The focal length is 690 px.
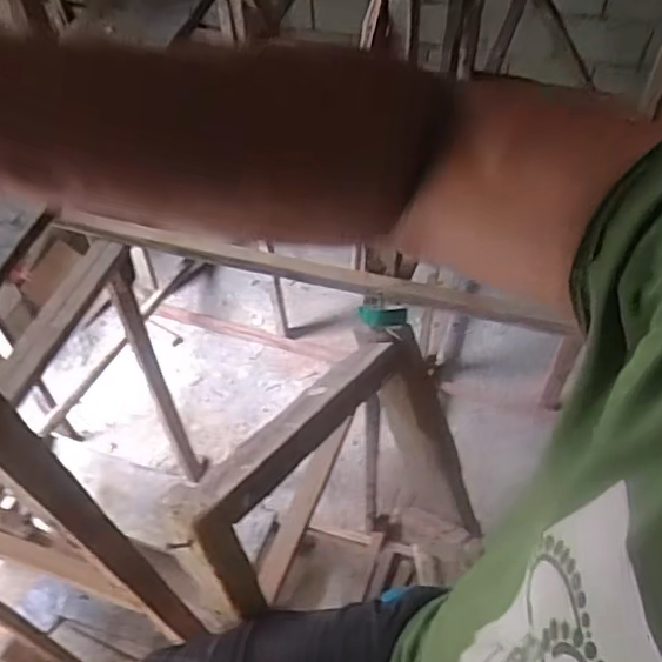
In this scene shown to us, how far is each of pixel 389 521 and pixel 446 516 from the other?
5.896 ft

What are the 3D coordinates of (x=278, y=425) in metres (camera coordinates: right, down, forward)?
(-0.058, 0.105, 0.759)

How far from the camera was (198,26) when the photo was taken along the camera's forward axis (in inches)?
93.39

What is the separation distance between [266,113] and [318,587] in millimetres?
2640

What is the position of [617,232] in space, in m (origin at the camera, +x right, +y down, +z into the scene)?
(0.118, -0.040, 0.284)

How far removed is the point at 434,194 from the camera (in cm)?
35.4

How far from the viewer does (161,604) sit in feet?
2.942

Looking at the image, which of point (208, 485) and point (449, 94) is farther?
point (208, 485)

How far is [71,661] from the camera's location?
2164mm

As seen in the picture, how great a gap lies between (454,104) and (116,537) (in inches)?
23.68

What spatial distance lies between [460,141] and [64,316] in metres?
1.489

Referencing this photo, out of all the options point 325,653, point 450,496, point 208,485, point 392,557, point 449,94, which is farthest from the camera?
point 392,557

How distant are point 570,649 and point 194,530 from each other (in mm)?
455

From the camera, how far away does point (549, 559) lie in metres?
0.303

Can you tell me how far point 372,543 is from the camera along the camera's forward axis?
2717mm

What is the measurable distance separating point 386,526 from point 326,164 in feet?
8.256

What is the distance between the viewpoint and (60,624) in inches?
101.82

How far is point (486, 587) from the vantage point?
44.4 cm

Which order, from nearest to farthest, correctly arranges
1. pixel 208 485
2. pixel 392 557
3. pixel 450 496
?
pixel 208 485, pixel 450 496, pixel 392 557

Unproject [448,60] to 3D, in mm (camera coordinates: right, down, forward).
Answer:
(305, -692, 1821)

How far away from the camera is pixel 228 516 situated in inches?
26.68

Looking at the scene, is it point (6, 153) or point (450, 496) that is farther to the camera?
point (450, 496)

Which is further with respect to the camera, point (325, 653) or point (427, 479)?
point (427, 479)
